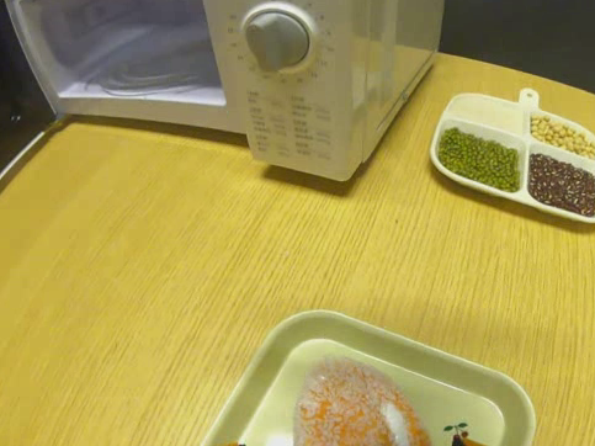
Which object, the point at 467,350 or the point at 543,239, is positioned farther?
the point at 543,239

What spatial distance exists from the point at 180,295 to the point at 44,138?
31.2 cm

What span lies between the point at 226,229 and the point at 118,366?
0.397ft

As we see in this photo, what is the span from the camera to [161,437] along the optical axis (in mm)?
168

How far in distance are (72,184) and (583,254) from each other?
42.3cm

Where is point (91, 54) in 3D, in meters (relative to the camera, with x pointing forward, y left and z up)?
(0.380, 0.248, 0.238)

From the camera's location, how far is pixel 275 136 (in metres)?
0.254

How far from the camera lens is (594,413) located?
5.75 inches

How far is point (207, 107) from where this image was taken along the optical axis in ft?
0.980

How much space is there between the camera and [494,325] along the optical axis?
19.4 centimetres

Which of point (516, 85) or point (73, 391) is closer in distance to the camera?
point (73, 391)

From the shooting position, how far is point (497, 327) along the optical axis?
0.635 feet

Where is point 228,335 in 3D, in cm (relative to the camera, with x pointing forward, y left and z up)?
(20.7, 4.0, -7.0)

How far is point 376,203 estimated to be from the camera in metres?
0.265

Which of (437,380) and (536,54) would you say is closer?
(437,380)

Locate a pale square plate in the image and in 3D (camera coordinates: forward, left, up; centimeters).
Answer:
(469, 396), at (17.0, -8.9, -10.0)

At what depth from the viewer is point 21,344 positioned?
0.212 m

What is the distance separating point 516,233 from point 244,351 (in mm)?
198
